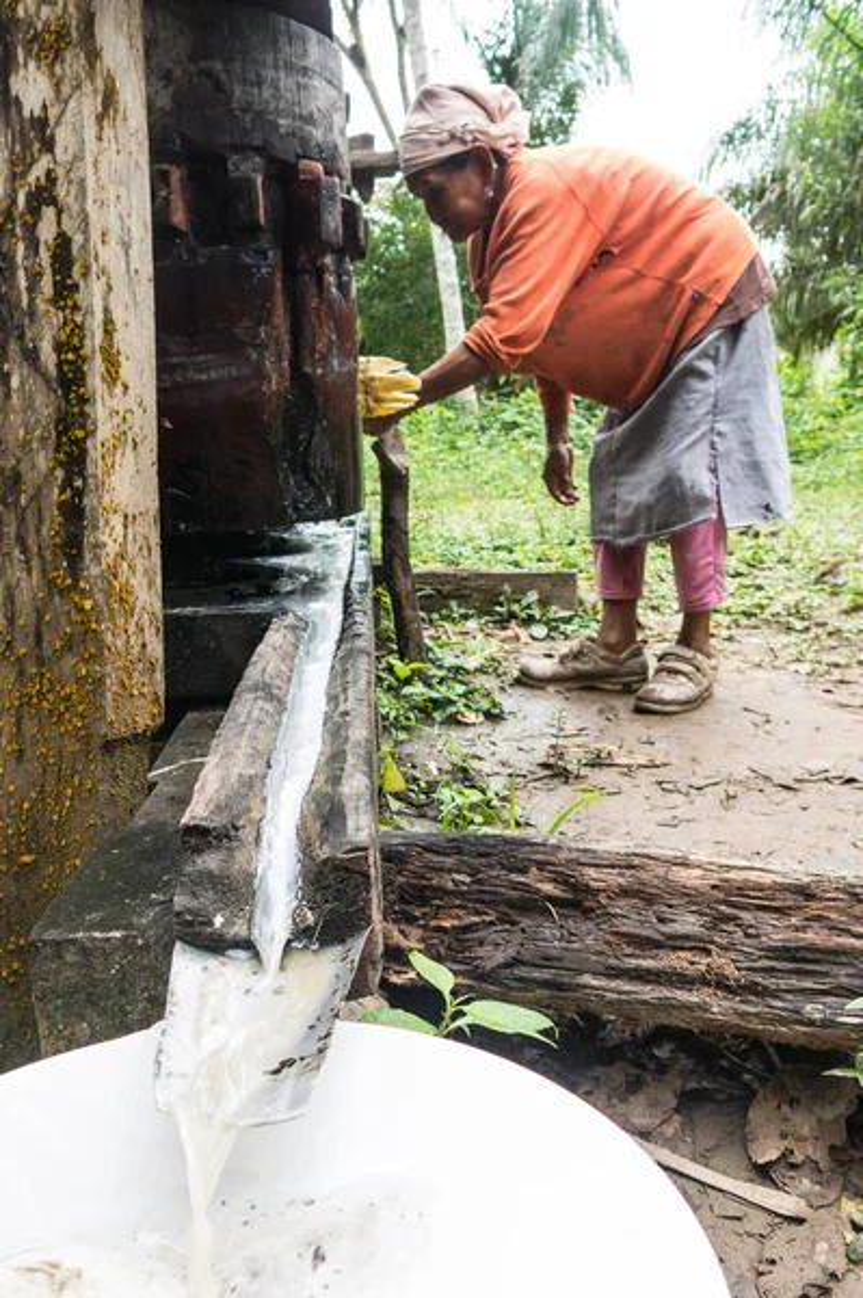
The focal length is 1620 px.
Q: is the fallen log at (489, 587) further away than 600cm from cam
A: No
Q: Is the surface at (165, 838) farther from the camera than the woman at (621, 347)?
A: No
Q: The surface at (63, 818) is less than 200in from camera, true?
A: Yes
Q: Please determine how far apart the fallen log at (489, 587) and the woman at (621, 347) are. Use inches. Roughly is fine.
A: Best guess: 41in.
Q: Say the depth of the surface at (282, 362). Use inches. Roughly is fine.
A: The depth is 87in.
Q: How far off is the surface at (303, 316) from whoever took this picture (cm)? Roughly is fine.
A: Its depth is about 223cm.
